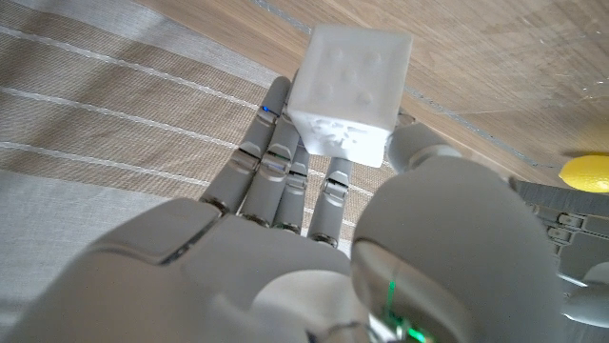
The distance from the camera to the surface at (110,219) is 48 cm.
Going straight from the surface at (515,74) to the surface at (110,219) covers 75 cm.
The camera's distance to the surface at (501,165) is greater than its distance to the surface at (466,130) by 14 cm.
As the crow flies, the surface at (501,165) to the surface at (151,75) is 91 cm.
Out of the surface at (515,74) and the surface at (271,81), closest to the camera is the surface at (515,74).
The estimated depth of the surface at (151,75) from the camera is 46 cm.
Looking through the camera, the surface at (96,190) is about 46 cm away.
